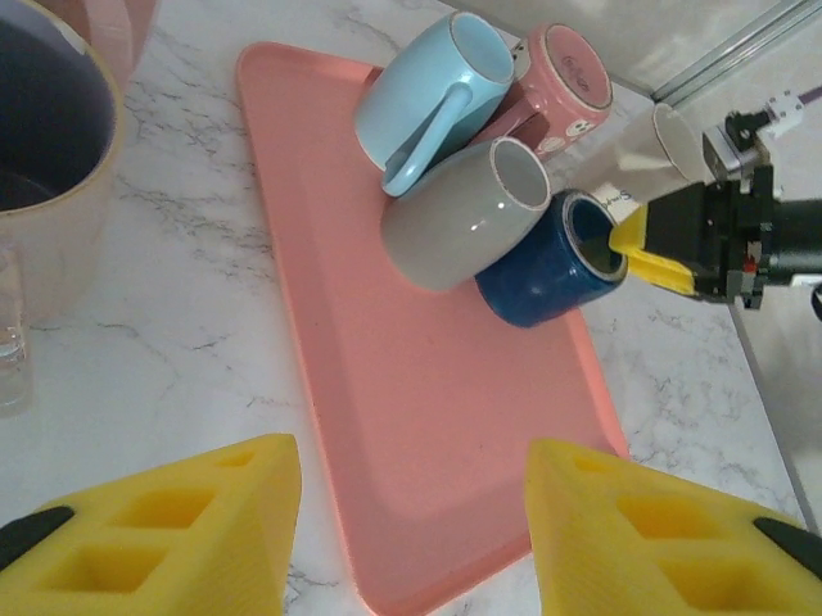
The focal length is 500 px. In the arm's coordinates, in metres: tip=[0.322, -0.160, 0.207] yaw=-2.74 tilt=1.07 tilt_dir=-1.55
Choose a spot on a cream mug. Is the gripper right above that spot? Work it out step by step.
Cream mug: pixel (61, 109)
Where the gripper would land: (189, 504)
Gap right in the picture ≈ -0.090 m
Gap up in the picture ≈ 0.134 m
Picture right, in the arm's axes = (cos(yaw), sin(yaw)) = (cos(-2.74), sin(-2.74)) = (-0.920, -0.391)
Picture up, in the arm's axes = (-sin(yaw), cos(yaw)) = (0.391, -0.920)
Move = gap right × picture right + gap up × picture up = -0.090 × (-0.920, -0.391) + 0.134 × (0.391, -0.920) = (0.135, -0.088) m
New position = tip + move = (0.322, -0.160) + (0.135, -0.088) = (0.457, -0.248) m
Distance to move = √(0.135² + (-0.088)²) = 0.161 m
Lined up (within 0.02 m)? 0.161 ≥ 0.02, so no
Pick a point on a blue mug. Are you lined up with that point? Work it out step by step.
Blue mug: pixel (563, 266)
Where the gripper would land: (189, 504)
Gap right in the picture ≈ 0.200 m
Gap up in the picture ≈ 0.158 m
Picture right, in the arm's axes = (cos(yaw), sin(yaw)) = (cos(-2.74), sin(-2.74)) = (-0.920, -0.391)
Picture up, in the arm's axes = (-sin(yaw), cos(yaw)) = (0.391, -0.920)
Move = gap right × picture right + gap up × picture up = 0.200 × (-0.920, -0.391) + 0.158 × (0.391, -0.920) = (-0.122, -0.224) m
New position = tip + move = (0.322, -0.160) + (-0.122, -0.224) = (0.200, -0.384) m
Distance to move = √((-0.122)² + (-0.224)²) = 0.255 m
Lined up (within 0.02 m)? 0.255 ≥ 0.02, so no
